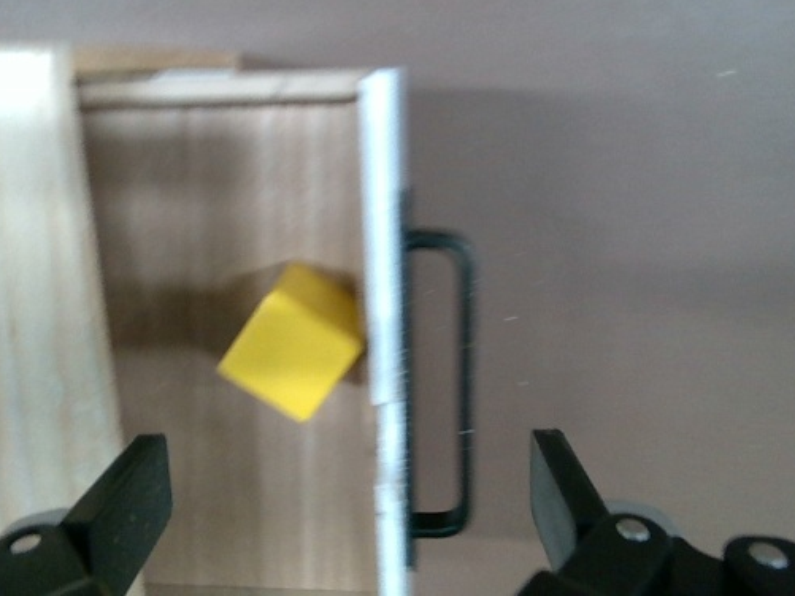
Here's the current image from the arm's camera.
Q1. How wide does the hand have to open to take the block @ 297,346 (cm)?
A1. Around 4.6 centimeters.

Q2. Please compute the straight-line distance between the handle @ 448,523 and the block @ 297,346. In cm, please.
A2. Around 13.3 centimeters.

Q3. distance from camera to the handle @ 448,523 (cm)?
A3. Around 31.0 centimeters.

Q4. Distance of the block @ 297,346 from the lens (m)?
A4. Around 0.258 meters.

